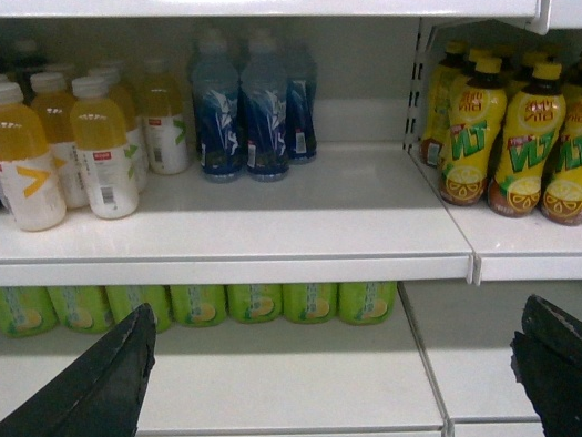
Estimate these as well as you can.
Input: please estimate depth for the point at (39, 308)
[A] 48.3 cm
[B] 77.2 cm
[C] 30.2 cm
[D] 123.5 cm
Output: B
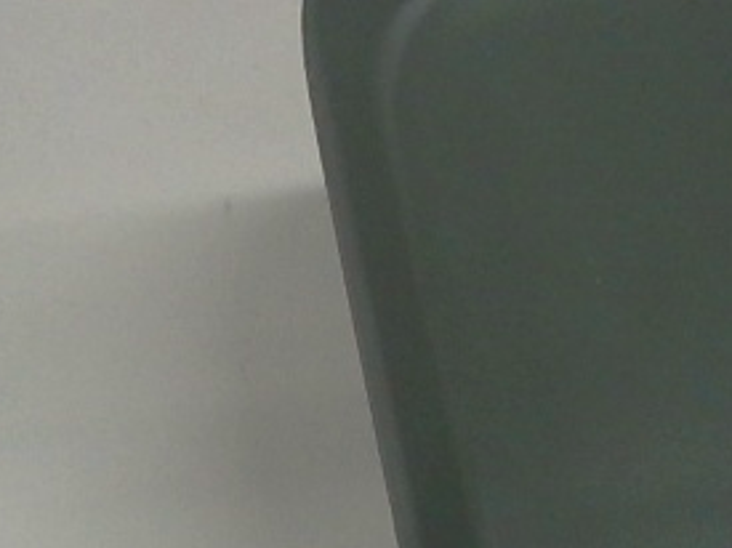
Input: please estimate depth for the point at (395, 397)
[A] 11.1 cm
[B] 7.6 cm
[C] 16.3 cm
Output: A
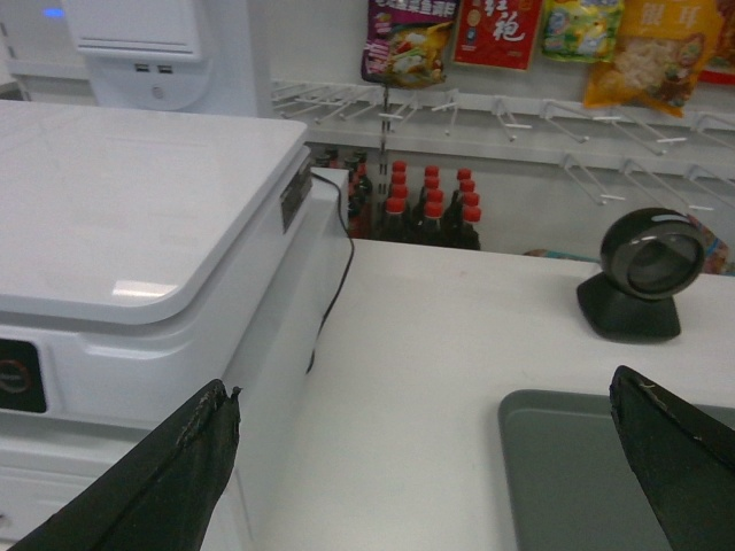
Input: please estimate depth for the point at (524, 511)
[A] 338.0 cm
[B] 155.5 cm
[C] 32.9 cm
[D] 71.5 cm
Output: C
